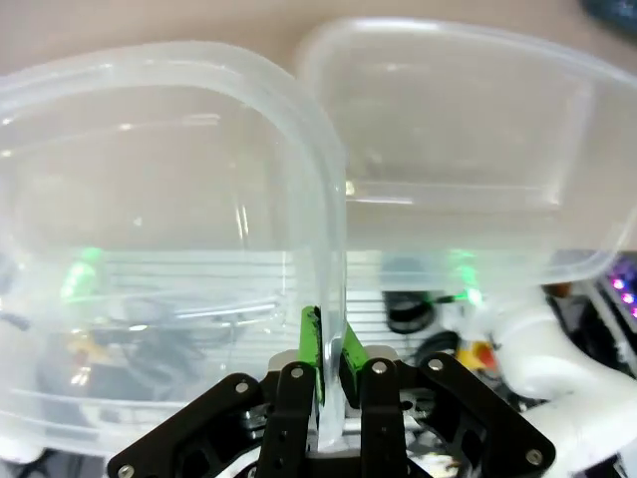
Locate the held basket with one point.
column 167, row 199
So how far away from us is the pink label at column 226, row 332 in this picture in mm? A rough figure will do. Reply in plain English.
This image doesn't seem to have a pink label in it.
